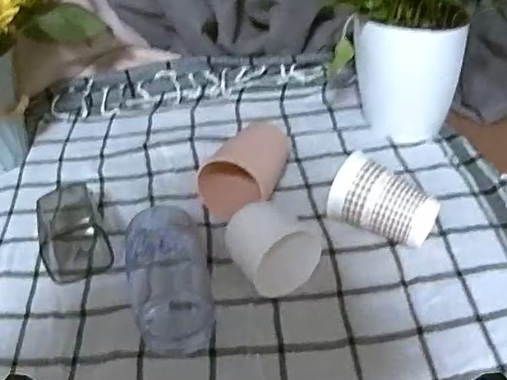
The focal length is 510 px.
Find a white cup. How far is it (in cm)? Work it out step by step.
Pixel: (271, 248)
Endpoints: (236, 212), (305, 282)
Apparent size = √((305 − 236)² + (282 − 212)²) = 98 px
Actual size ≈ 8.6 cm
Depth = focal length × actual size / apparent size = 510 × 8.6 / 98 = 44.8 cm
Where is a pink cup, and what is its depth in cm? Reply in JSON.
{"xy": [248, 162], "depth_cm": 48.2}
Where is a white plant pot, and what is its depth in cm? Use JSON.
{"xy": [408, 70], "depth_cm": 53.2}
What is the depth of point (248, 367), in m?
0.391
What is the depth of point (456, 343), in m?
0.387
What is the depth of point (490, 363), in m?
0.368
